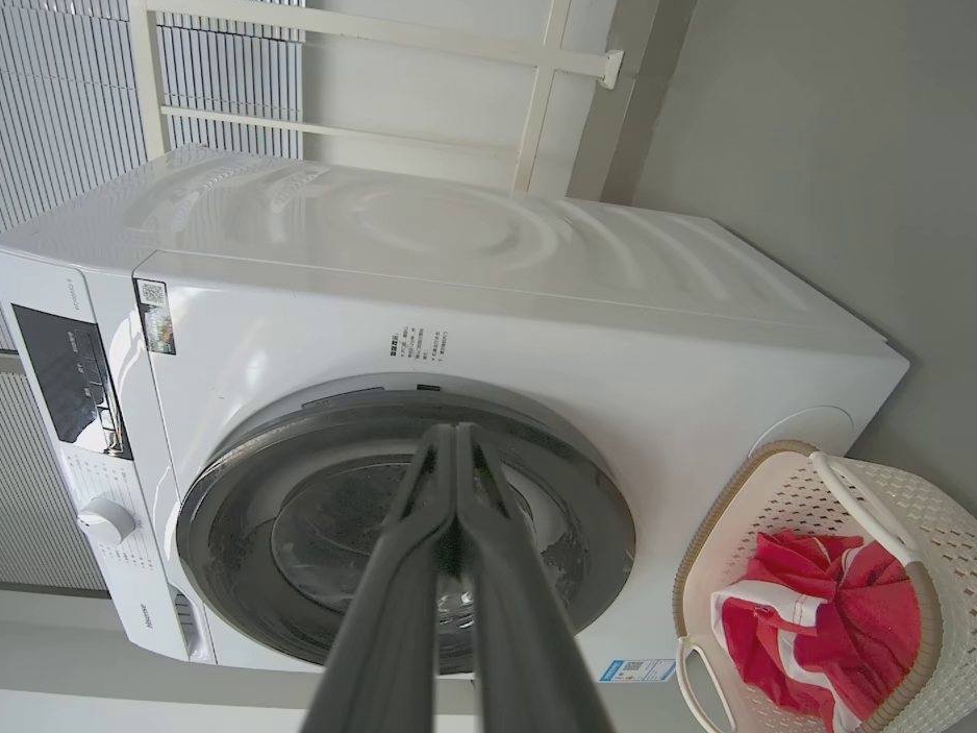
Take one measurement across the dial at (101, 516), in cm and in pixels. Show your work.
Actual size ~ 5.6 cm
Edge pixels: (87, 502), (124, 539)
Apparent size = sqrt((124 - 87)**2 + (539 - 502)**2) = 52 px
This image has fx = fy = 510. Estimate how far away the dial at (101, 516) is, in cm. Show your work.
Depth = focal length * actual size / apparent size = 510 * 5.6 / 52 = 54.9 cm
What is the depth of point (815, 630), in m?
0.447
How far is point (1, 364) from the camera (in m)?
1.584
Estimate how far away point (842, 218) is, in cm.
59.7
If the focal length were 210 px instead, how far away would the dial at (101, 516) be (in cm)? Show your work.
Depth = focal length * actual size / apparent size = 210 * 5.6 / 52 = 22.6 cm
